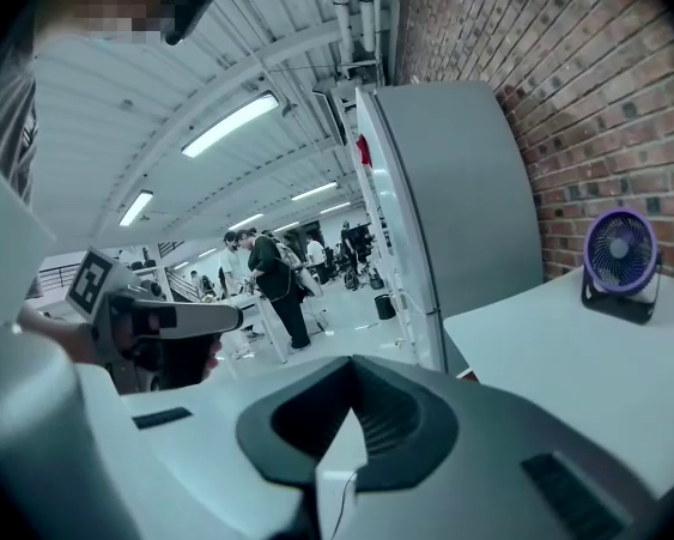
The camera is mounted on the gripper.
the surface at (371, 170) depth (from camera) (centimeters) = 79
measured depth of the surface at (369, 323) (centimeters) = 206
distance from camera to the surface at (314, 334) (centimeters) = 221
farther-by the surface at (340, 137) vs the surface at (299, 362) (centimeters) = 63
